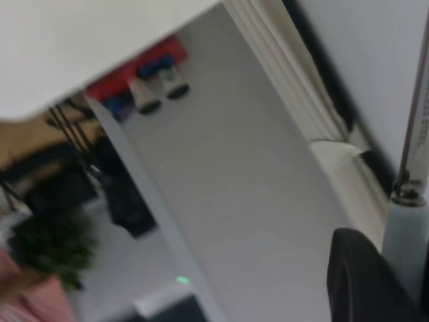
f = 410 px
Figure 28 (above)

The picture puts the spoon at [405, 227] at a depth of 0.10 metres.
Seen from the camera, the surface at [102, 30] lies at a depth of 0.55 metres.
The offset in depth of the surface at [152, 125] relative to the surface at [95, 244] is -0.86 metres.
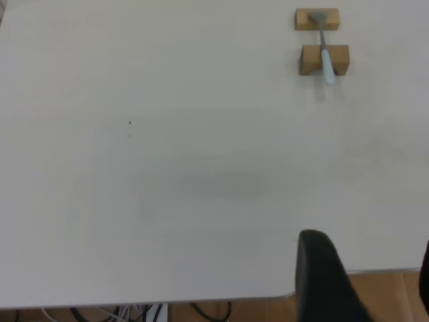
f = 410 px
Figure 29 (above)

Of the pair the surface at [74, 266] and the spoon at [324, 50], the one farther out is the spoon at [324, 50].
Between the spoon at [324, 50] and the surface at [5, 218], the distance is 0.45 metres.
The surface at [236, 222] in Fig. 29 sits 0.49 metres from the camera.
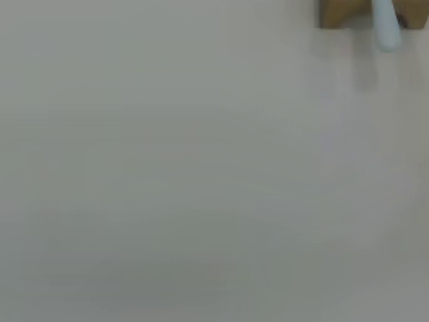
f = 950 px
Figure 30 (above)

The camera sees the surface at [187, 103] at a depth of 0.56 metres.
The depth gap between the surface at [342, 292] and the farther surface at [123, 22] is 0.08 metres.
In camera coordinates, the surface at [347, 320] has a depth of 0.50 metres.
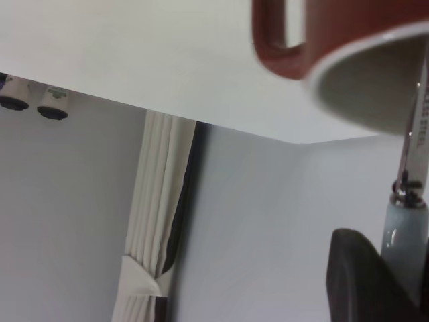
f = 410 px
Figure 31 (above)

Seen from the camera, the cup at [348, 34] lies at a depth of 0.08 metres.
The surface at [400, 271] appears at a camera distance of 0.10 metres.
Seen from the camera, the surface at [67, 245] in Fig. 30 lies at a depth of 0.51 metres.
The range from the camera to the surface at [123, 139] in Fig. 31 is 1.39 metres.
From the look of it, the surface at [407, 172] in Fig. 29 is 0.51 metres from the camera.
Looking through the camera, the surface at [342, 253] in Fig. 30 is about 0.52 metres away.
